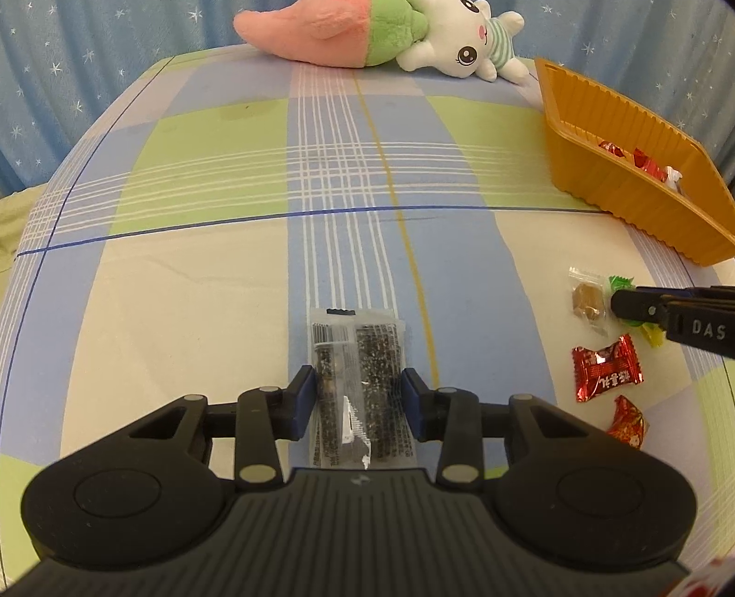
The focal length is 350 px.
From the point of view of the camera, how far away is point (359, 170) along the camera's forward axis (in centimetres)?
25.7

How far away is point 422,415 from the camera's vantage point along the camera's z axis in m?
0.102

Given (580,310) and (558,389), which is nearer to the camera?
(558,389)

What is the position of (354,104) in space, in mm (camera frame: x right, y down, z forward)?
(-12, -195, 312)

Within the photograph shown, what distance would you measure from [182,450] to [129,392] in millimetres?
136

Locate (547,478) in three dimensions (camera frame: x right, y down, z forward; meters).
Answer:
(0.036, 0.036, 0.055)

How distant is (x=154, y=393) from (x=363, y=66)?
40.4 centimetres

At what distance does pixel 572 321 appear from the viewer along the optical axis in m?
0.199

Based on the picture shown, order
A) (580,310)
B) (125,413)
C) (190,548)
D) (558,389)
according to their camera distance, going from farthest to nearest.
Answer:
1. (580,310)
2. (558,389)
3. (125,413)
4. (190,548)

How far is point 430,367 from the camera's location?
181 millimetres

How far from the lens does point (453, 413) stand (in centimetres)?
8.9

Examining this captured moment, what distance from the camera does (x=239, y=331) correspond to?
0.184 m

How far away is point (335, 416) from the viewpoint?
0.462 ft

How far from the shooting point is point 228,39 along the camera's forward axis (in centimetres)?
45.3

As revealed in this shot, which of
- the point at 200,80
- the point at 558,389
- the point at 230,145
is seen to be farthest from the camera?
the point at 200,80

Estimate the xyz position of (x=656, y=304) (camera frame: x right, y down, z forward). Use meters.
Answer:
(0.169, 0.005, 0.150)

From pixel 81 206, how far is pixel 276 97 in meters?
0.227

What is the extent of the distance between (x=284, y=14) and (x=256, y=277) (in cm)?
34.5

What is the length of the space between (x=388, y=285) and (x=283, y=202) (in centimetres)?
9.7

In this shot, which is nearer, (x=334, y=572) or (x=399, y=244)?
(x=334, y=572)

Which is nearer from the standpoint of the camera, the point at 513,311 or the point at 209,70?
the point at 513,311

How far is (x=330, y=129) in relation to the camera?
28.4 cm

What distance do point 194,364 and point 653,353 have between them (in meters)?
0.306
